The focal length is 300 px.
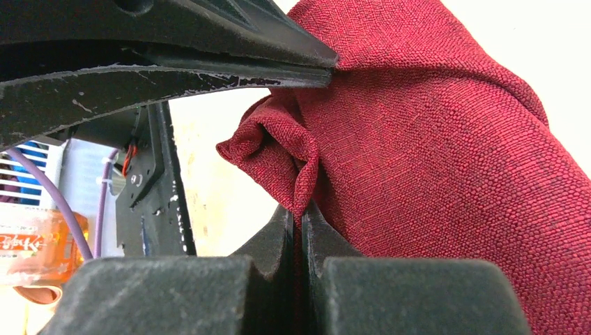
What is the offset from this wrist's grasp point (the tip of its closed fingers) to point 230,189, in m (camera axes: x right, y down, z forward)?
(-0.050, -0.003, 0.072)

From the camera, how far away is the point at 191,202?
257 mm

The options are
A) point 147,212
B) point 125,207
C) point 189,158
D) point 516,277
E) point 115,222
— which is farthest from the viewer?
point 115,222

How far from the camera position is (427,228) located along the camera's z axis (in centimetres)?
10.9

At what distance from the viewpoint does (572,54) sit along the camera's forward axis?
0.329ft

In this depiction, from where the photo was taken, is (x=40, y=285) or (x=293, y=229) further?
(x=40, y=285)

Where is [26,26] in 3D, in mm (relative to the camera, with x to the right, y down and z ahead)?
(-66, -35, 72)

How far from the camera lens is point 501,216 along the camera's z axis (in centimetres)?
9.0

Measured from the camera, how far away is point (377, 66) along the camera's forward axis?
12.1cm

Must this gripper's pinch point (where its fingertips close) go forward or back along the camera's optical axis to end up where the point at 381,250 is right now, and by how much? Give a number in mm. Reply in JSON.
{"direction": "back", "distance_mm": 28}

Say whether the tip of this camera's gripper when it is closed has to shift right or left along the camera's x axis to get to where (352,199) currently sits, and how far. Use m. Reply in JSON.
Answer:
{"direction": "right", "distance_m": 0.024}

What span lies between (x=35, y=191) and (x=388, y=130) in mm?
722

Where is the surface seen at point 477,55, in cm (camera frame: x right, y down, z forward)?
(6.1, -4.1, 10.4)

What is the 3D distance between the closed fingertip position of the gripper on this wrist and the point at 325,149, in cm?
3.0

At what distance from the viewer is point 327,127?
0.484ft

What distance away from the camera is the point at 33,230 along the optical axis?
1.258 feet

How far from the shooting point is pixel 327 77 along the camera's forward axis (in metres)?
0.133

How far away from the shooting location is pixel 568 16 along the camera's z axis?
10.3cm

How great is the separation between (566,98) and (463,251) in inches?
2.41

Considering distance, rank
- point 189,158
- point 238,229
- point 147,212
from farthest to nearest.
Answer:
point 147,212 > point 189,158 > point 238,229

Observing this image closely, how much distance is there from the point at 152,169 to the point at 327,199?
22.6 cm

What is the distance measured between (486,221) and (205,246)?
192mm

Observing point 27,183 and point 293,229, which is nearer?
point 293,229

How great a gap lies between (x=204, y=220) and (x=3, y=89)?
0.171 m

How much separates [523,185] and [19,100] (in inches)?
5.63

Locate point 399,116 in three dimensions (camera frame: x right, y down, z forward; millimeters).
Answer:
(39, -23, 121)

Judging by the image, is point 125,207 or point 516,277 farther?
point 125,207
